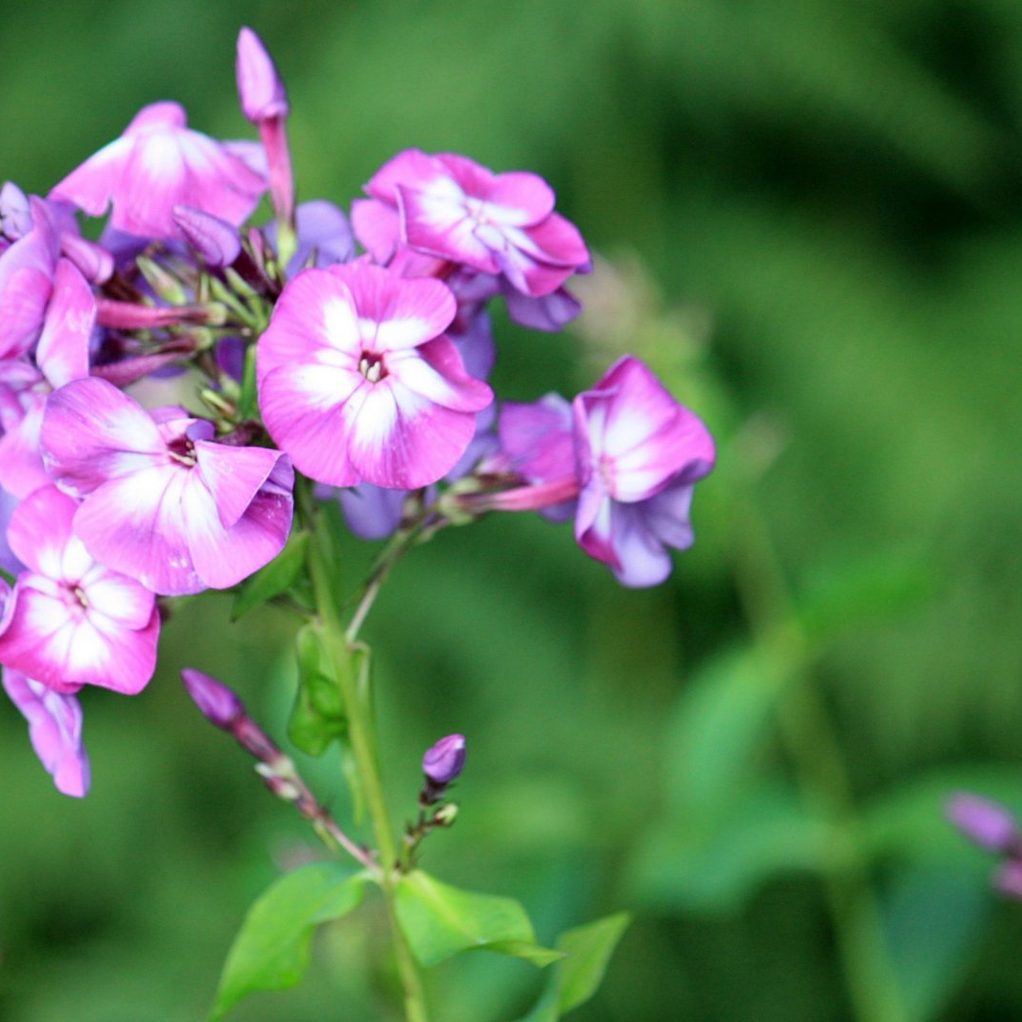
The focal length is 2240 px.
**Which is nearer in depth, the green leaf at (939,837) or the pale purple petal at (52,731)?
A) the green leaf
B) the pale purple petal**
B)

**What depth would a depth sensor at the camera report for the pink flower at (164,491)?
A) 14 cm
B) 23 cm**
B)

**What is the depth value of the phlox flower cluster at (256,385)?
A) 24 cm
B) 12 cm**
A)

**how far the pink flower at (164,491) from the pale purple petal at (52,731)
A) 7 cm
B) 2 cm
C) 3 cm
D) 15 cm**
C)

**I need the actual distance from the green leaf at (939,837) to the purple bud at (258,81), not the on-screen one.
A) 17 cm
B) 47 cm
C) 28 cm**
A)

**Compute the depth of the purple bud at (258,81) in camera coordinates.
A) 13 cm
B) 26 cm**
B)

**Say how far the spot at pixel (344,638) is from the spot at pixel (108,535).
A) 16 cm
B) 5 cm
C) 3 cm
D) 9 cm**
C)

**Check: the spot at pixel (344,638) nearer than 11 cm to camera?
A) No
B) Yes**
A)

